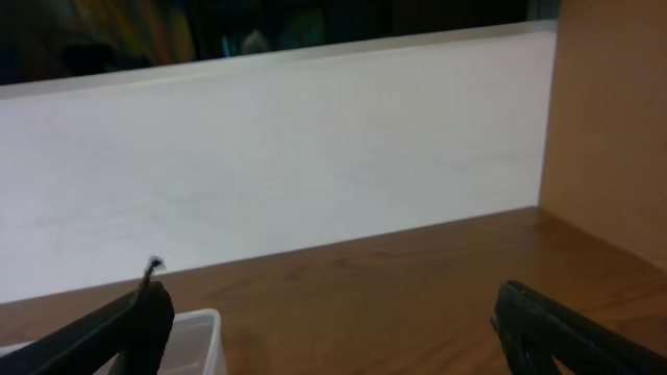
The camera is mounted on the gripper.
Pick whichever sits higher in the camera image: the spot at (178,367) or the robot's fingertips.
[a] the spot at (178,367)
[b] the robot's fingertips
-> [b] the robot's fingertips
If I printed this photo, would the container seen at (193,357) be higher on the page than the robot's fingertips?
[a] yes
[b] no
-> [b] no
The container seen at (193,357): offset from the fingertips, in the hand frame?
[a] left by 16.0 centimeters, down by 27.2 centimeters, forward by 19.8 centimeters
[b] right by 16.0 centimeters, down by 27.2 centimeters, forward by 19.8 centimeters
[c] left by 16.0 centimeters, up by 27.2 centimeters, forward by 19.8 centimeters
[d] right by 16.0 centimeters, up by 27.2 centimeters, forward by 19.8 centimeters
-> [a] left by 16.0 centimeters, down by 27.2 centimeters, forward by 19.8 centimeters
